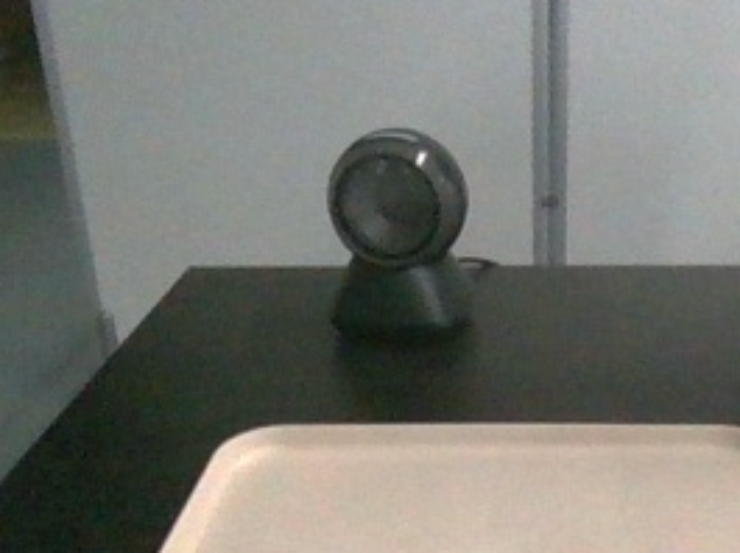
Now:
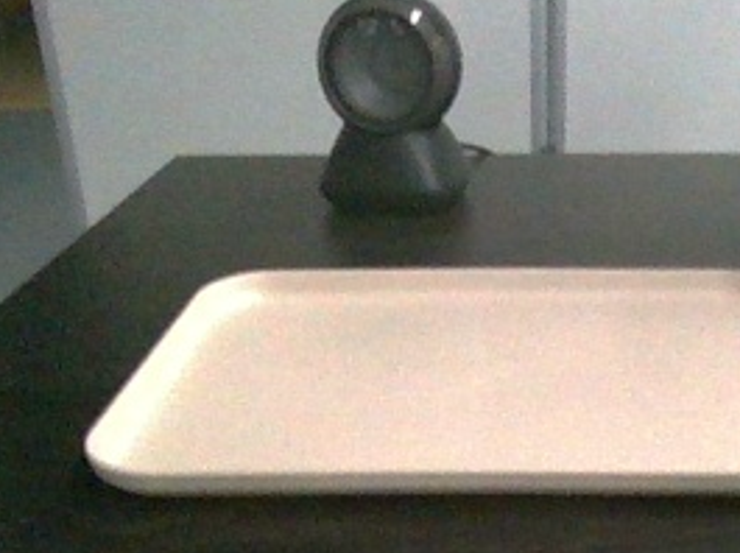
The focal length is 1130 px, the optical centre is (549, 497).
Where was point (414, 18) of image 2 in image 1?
[420, 159]
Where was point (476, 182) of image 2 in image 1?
[480, 301]
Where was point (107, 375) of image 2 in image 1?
[131, 542]
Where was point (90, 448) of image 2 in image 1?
out of view
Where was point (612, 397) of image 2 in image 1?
out of view
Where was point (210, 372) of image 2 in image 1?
[230, 541]
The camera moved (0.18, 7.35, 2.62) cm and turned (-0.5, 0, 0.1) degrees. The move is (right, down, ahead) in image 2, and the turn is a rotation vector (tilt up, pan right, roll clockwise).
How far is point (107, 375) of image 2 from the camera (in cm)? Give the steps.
Same point in image 1: (131, 542)
Lens distortion: small
Without the rotation = (131, 542) rotated by (0.5, 0, -0.1) degrees = (131, 533)
Parallax in y = 533 - 375 = 158 px
Pixels from centre = 533 - 497 = 36 px
Depth = (focal length · move down - pixels from centre · move ahead) / parallax = (1130 · 7.35 - 36 · 2.62) / 158 = (8305.5 - 94.32) / 158 = 8211.18 / 158 = 52.0 cm
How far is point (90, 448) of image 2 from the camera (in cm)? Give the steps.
Same point in image 1: out of view, so can't triangulate
Estimated depth ≈ 42.2 cm
